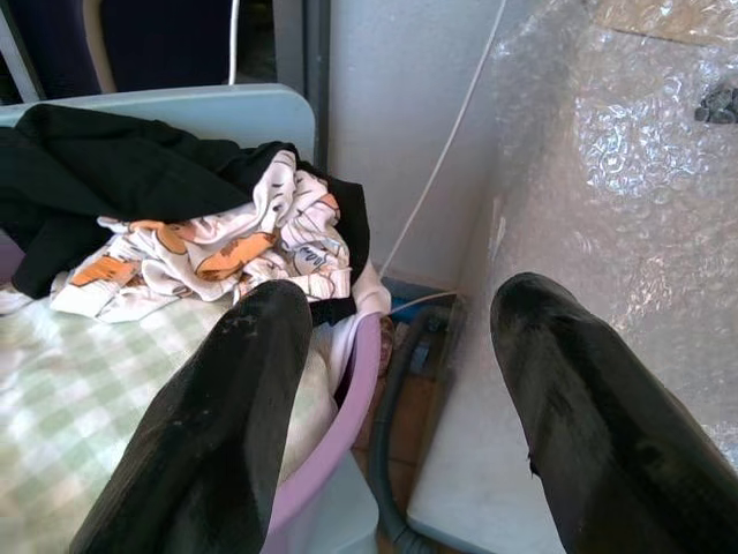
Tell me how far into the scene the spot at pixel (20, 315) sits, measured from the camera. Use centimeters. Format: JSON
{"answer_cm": 33.0}
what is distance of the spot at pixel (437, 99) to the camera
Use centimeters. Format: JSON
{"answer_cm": 83.7}
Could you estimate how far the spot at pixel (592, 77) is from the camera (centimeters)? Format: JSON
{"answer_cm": 25.2}
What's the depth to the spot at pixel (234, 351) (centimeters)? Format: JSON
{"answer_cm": 7.0}
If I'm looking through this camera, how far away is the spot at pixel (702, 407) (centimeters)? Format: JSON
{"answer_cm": 33.6}
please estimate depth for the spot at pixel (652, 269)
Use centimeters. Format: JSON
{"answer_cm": 28.8}
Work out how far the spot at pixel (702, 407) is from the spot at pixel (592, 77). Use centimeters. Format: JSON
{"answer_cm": 25.1}
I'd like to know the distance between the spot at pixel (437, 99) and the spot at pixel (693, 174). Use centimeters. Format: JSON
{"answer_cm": 64.3}
